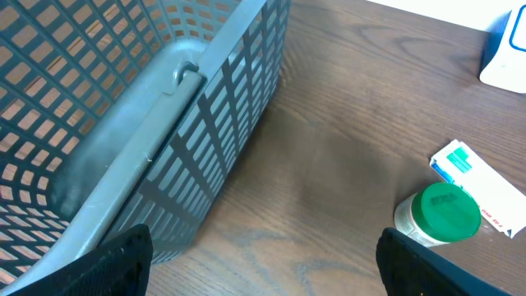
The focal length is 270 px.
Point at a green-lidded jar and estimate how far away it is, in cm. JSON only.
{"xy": [437, 216], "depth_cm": 29.7}
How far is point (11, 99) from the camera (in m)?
0.312
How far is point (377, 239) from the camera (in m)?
0.368
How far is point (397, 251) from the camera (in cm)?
8.2
